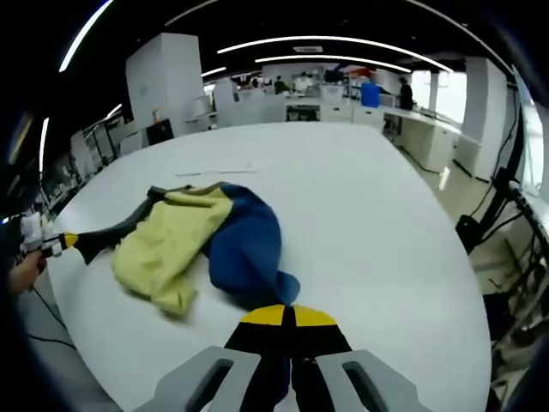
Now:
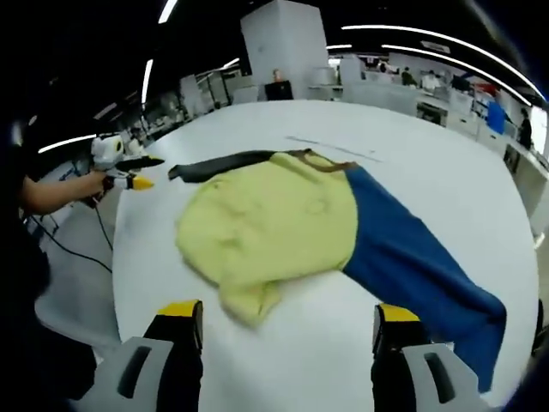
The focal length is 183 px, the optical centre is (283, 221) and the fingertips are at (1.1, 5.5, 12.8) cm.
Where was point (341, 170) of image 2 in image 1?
[217, 189]
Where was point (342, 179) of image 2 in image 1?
[222, 196]
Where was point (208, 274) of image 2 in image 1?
[146, 291]
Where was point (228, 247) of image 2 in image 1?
[156, 268]
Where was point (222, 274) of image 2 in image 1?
[151, 286]
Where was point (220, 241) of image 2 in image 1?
[148, 265]
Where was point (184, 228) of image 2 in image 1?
[120, 266]
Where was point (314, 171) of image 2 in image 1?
[199, 197]
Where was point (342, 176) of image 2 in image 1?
[221, 193]
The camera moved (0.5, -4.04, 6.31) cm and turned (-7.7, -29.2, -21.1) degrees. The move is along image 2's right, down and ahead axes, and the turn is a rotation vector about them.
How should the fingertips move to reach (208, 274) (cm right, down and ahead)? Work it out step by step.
In image 1: (146, 291)
Lens distortion: too large to triangulate
Depth ≈ 19.1 cm
Right of the camera ≈ -8.7 cm
Down from the camera ≈ 6.1 cm
From the fingertips = (right, down, depth) - fingertips = (-8.7, 6.1, 19.1) - (1.1, 5.5, 12.8) = (-9.8, 0.6, 6.3) cm
Is that point where the fingertips would close? no
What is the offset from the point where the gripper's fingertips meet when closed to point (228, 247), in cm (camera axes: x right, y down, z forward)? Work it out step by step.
In image 1: (156, 268)
Lens distortion: too large to triangulate
Depth ≈ 21.3 cm
Right of the camera ≈ -6.7 cm
Down from the camera ≈ 3.2 cm
From the fingertips = (right, down, depth) - fingertips = (-6.7, 3.2, 21.3) - (1.1, 5.5, 12.8) = (-7.8, -2.3, 8.5) cm
Is that point where the fingertips would close? no
